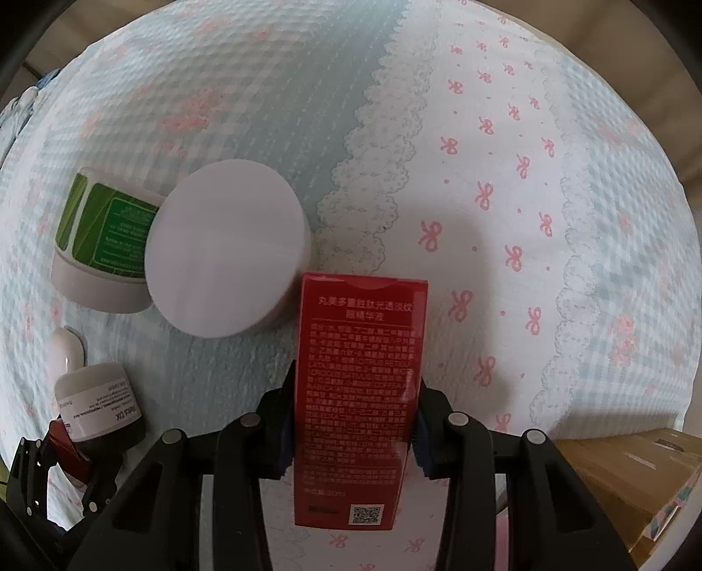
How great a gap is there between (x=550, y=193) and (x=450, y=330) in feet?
0.366

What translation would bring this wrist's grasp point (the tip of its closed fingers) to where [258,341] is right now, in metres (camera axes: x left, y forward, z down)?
(0.043, -0.011, -0.016)

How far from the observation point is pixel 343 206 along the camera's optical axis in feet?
0.399

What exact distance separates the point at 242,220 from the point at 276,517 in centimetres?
15.1

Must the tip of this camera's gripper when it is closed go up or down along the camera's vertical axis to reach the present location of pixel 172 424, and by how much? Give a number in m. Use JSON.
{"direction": "down", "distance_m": 0.033}

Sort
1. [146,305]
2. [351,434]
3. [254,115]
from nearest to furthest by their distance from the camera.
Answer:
[351,434]
[146,305]
[254,115]

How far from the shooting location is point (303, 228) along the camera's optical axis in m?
0.083

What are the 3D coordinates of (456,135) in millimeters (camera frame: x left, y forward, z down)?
(-60, 126, -93)

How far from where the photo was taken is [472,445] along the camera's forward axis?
61 mm

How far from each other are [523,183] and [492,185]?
0.080 feet

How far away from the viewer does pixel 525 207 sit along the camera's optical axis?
124mm

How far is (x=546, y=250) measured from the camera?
122 mm

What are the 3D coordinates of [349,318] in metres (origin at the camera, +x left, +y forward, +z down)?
(0.000, 0.082, 0.006)

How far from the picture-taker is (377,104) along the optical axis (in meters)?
0.126

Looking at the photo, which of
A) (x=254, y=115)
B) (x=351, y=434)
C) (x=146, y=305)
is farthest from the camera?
(x=254, y=115)

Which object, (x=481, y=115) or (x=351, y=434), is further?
(x=481, y=115)

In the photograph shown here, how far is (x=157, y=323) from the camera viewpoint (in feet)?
0.380

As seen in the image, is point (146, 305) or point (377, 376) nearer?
point (377, 376)

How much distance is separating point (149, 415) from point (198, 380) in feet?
0.157

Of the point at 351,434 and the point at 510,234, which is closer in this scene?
the point at 351,434

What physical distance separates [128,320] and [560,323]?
0.806 ft

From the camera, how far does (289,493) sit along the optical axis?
112 mm

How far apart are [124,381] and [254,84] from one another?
197 mm

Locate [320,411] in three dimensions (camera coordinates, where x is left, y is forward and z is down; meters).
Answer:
(0.009, 0.079, 0.036)

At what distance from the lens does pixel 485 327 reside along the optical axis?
0.391 feet

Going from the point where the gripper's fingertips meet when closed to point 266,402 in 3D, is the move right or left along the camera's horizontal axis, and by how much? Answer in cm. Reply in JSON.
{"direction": "left", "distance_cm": 2.9}

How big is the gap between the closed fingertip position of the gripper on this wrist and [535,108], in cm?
22.7
